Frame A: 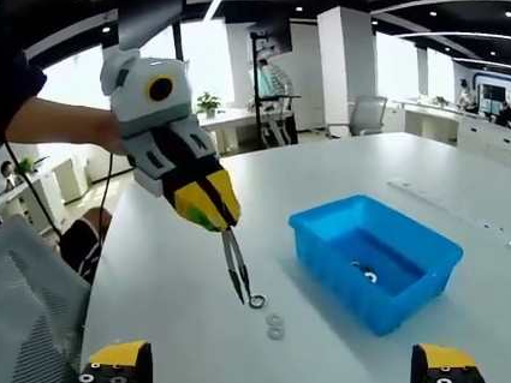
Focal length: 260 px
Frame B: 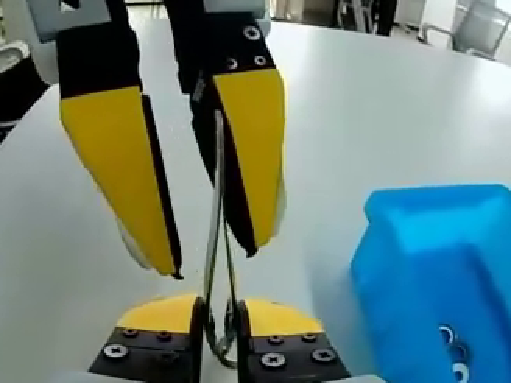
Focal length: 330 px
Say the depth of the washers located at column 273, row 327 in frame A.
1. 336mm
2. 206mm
2
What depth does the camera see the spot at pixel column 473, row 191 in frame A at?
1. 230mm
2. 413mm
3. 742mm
2
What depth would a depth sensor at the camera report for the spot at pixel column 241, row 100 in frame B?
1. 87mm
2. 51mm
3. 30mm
1
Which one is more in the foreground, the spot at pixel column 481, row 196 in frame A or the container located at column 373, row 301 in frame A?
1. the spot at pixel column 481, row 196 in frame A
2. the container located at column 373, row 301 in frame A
2
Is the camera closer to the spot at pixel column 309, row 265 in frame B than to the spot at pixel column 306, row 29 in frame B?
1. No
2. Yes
2
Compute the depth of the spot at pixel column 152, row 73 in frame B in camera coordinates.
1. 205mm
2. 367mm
2
